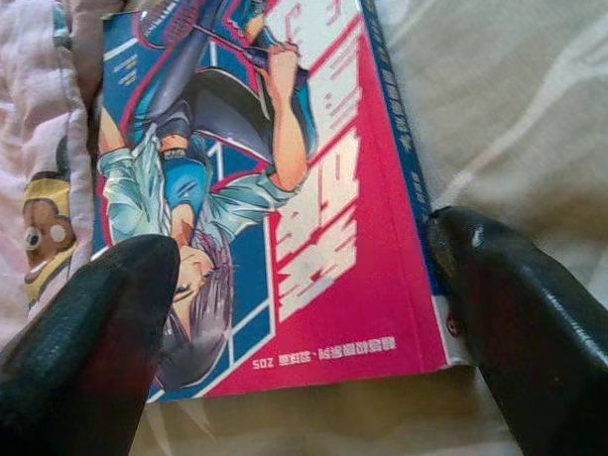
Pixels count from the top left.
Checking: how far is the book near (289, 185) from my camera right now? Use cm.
13.4 cm.

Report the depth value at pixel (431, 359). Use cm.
Estimated at 9.2 cm.

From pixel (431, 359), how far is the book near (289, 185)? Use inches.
Looks like 2.8 in.

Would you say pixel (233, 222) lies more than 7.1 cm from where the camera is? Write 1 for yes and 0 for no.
1

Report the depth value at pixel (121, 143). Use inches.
Roughly 7.6 in from the viewpoint.

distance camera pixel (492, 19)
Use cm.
Estimated at 10.6 cm.

